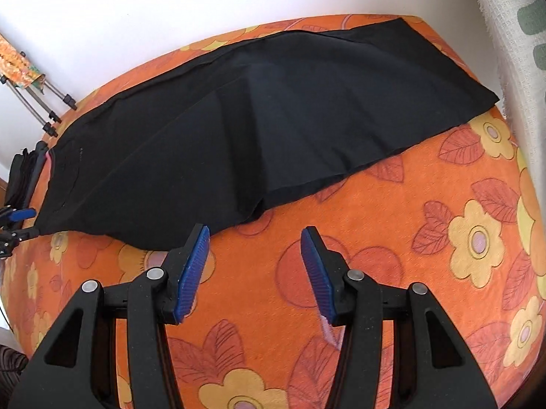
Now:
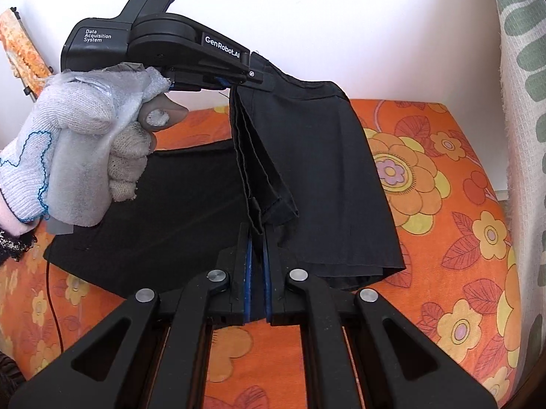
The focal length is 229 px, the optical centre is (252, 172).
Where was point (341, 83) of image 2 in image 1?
[304, 2]
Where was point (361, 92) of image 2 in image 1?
[325, 10]
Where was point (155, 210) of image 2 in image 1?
[122, 144]
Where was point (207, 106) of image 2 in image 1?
[173, 49]
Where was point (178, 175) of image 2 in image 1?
[144, 108]
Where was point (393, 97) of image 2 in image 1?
[361, 12]
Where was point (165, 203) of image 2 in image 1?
[131, 135]
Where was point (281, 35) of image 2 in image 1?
out of view
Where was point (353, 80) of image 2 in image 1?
out of view
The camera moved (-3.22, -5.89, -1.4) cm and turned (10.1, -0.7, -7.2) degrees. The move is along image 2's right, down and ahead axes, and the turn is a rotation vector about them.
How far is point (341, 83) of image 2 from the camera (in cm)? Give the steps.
Same point in image 1: (304, 2)
Lens distortion: too large to triangulate
Estimated depth: about 34.5 cm
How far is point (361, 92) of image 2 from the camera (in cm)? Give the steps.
Same point in image 1: (325, 10)
Lens distortion: too large to triangulate
Estimated depth: about 34.8 cm
